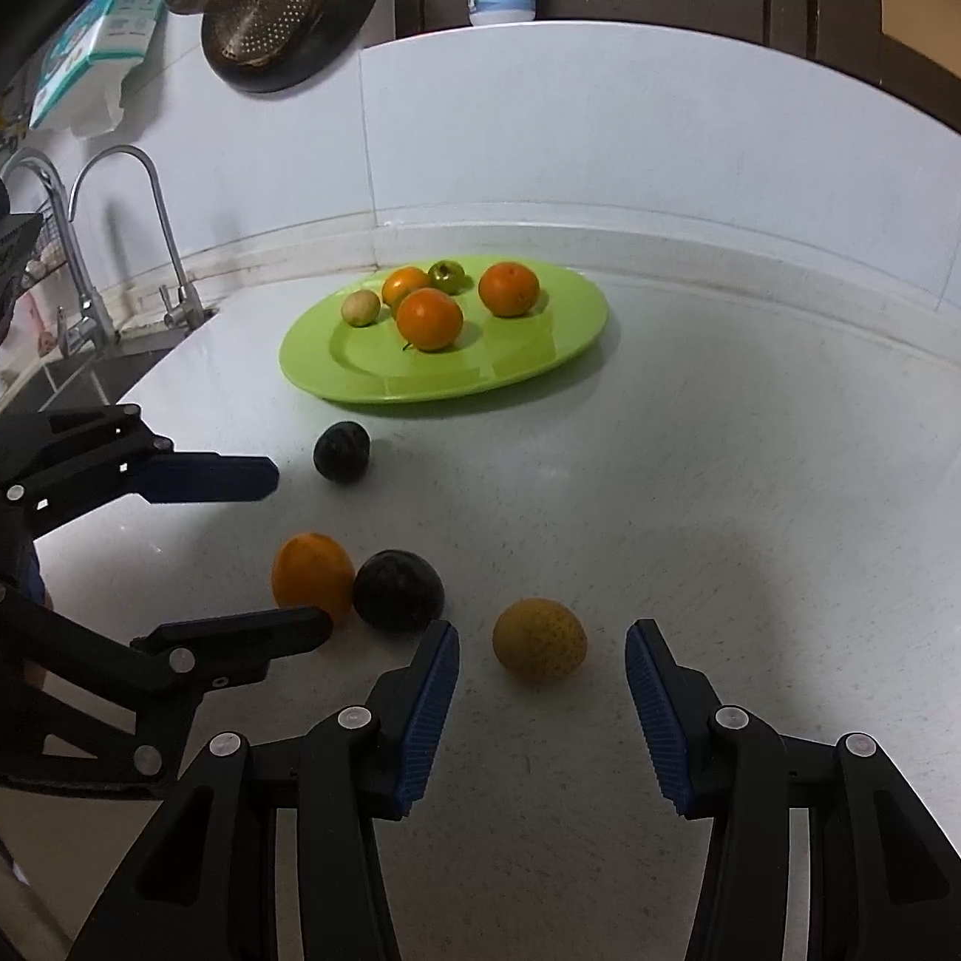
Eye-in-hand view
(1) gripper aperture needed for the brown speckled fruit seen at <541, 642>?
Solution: ~27 mm
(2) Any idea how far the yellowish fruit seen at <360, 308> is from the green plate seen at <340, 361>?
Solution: ~55 mm
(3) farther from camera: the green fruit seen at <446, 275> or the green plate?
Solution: The green fruit
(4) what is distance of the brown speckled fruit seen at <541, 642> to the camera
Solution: ~124 mm
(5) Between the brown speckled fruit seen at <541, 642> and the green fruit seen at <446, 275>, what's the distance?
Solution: ~291 mm
